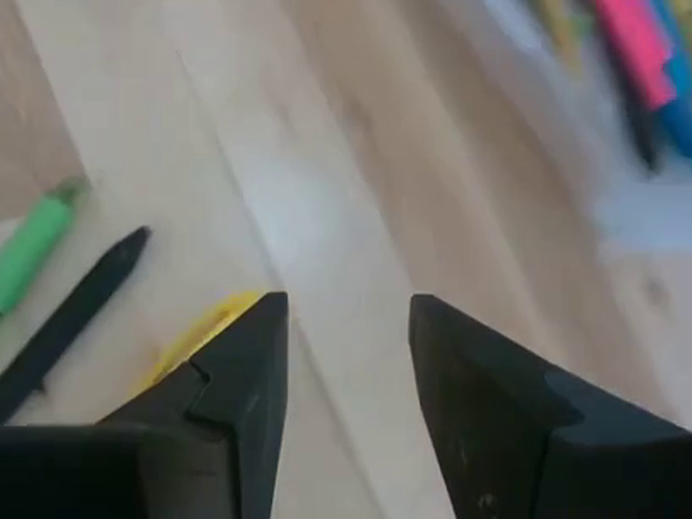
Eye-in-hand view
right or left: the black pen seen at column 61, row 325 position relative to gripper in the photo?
left
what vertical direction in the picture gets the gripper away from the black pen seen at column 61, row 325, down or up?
up
